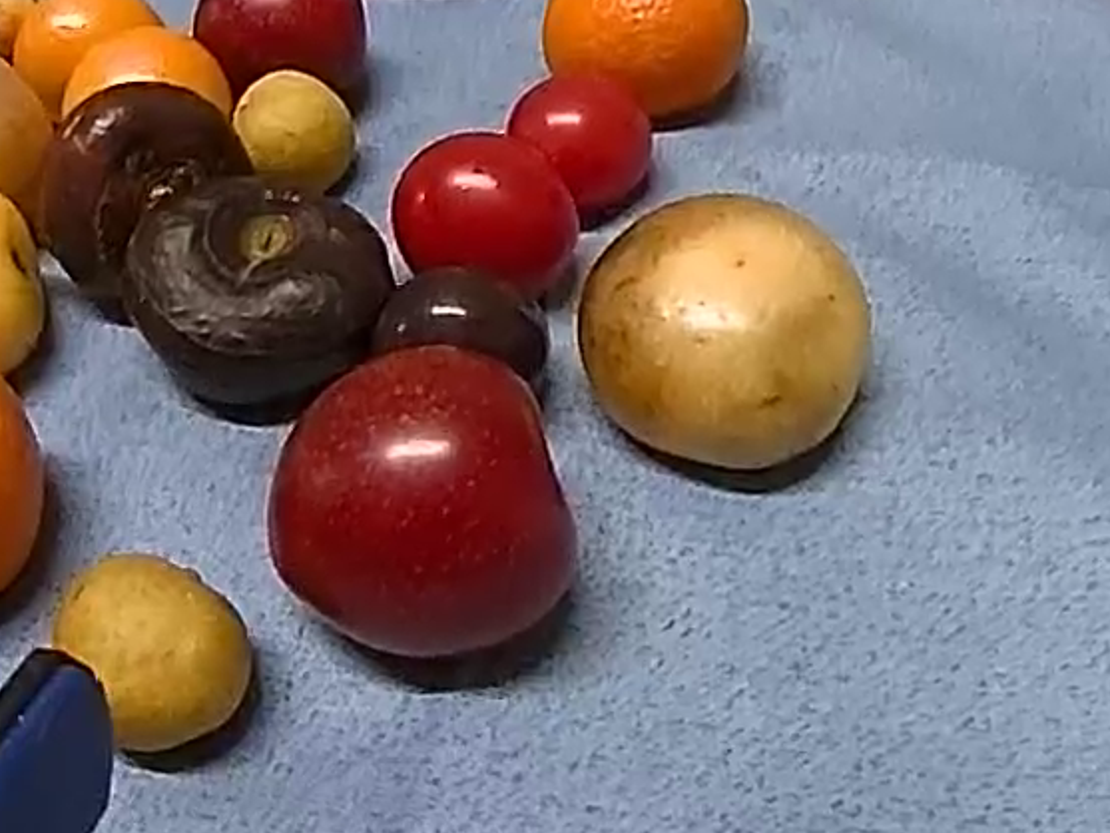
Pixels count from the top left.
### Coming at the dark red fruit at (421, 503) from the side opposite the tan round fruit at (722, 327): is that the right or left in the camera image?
Left

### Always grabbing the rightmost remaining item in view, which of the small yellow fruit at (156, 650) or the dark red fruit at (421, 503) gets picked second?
The small yellow fruit

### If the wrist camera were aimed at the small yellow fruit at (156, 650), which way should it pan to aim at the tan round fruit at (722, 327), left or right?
Right

